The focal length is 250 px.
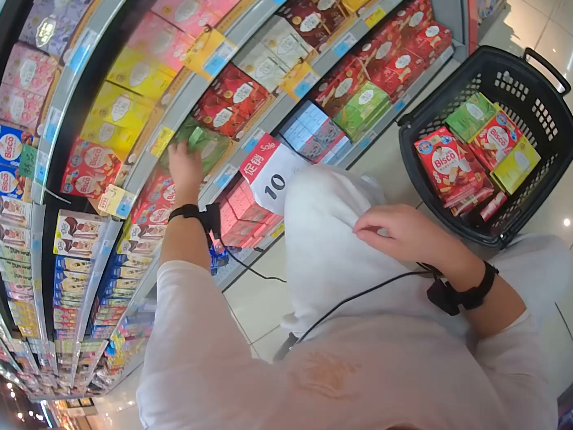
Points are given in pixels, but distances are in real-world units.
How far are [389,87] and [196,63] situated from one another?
64.9cm

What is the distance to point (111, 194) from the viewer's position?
57.0 centimetres

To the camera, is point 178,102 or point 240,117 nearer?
point 178,102

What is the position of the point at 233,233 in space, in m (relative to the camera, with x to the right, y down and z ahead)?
(-0.199, 0.071, 0.941)

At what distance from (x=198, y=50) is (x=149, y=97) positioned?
0.516 feet

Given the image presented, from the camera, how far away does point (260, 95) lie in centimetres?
62.4

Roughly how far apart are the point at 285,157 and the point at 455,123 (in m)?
0.516

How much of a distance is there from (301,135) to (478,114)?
54.9cm

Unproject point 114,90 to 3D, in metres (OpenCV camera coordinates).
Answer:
(-0.372, -0.261, 0.403)

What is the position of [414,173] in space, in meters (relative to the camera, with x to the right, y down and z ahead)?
(0.300, -0.093, 0.533)

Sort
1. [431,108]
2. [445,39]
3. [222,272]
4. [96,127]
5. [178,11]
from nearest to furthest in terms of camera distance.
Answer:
[178,11] → [96,127] → [431,108] → [445,39] → [222,272]

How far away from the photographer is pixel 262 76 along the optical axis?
57.5cm

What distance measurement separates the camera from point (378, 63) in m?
0.746

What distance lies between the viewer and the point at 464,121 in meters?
0.543

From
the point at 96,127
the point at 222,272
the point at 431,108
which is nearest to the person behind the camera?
the point at 96,127

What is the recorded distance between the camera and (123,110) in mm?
447

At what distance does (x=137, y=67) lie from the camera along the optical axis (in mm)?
400

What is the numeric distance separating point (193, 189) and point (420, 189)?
0.513 metres

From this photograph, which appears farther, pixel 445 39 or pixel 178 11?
pixel 445 39

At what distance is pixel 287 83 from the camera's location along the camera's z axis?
2.014ft

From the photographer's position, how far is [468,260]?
274 millimetres

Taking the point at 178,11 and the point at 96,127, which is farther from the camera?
the point at 96,127

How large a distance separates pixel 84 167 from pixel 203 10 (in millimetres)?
511
